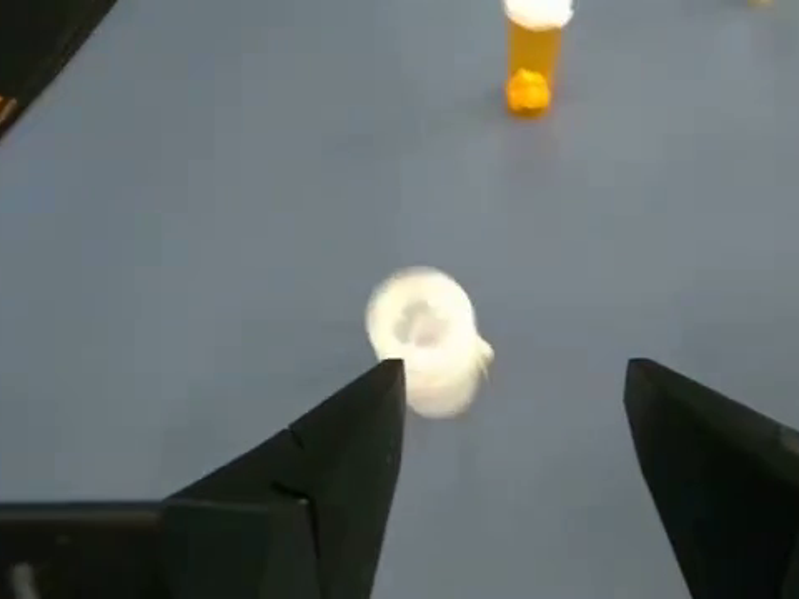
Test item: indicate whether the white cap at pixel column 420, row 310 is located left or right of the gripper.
left

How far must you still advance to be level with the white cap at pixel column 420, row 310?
about 5.1 centimeters

